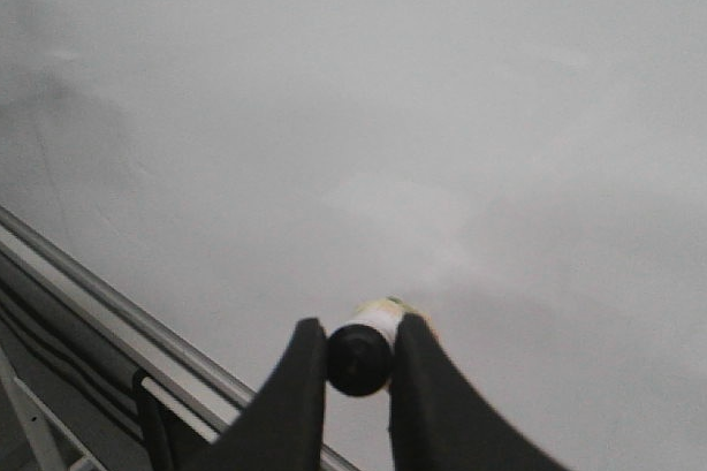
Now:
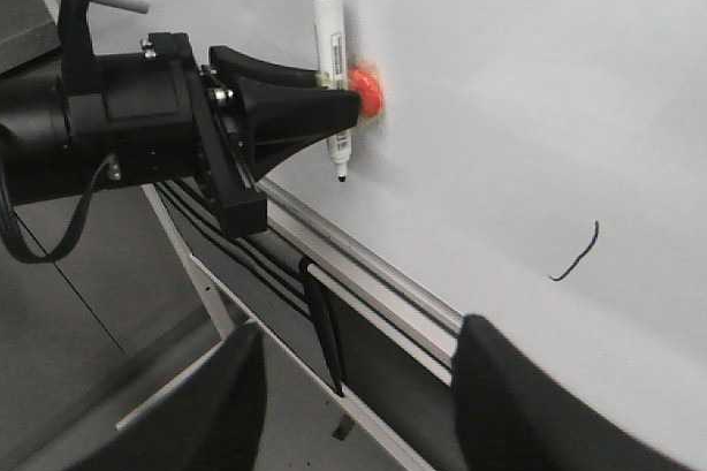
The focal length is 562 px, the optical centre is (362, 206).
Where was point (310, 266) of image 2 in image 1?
[145, 380]
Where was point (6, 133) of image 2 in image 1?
moved
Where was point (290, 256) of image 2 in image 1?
[125, 370]
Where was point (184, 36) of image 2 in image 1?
moved
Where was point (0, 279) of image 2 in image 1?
out of view
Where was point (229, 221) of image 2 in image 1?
moved
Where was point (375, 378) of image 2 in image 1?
out of view
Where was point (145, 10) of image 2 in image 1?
moved
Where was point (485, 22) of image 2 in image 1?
[298, 118]
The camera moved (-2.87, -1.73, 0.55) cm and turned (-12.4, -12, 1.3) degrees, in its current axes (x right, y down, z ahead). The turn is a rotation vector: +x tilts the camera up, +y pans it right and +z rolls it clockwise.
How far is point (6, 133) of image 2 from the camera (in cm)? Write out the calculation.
In image 1: it moved, so can't triangulate
Depth ≈ 23.2 cm
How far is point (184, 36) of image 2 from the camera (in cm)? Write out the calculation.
In image 1: it moved, so can't triangulate
Depth ≈ 28.4 cm
